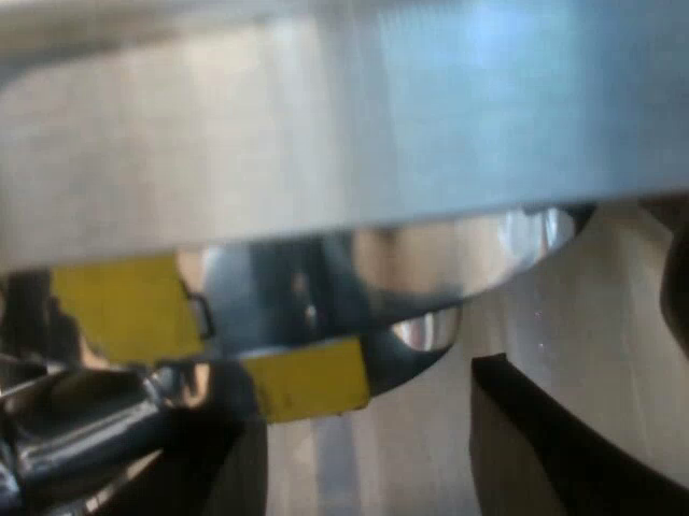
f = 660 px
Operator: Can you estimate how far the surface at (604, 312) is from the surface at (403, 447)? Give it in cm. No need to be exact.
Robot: 6cm
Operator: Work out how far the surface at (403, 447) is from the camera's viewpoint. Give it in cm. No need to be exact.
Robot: 18cm
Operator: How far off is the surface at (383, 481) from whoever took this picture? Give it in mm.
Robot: 183mm
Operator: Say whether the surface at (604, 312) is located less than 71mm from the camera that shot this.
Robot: No
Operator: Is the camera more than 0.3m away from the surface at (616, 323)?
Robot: No
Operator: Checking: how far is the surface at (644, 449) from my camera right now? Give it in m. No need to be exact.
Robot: 0.18m
